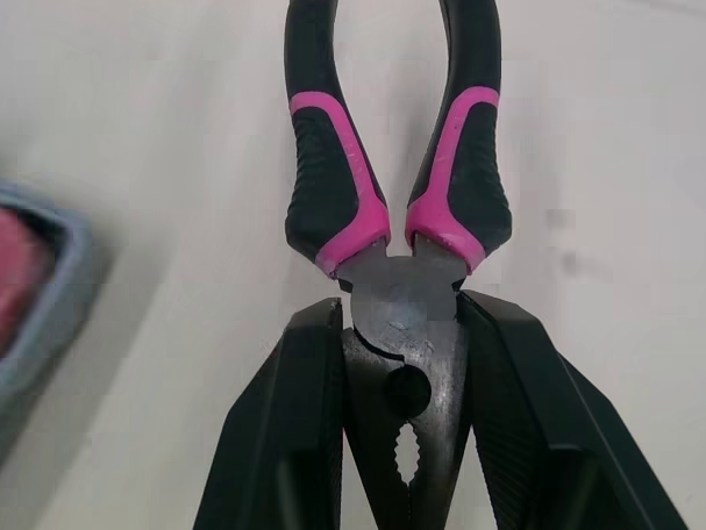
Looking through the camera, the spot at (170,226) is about 17.1 cm away.
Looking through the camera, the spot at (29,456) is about 13.5 cm away.
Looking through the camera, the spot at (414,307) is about 8.6 cm away.
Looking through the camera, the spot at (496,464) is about 7.1 cm away.
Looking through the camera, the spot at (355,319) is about 8.4 cm away.
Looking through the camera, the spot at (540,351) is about 6.8 cm away.
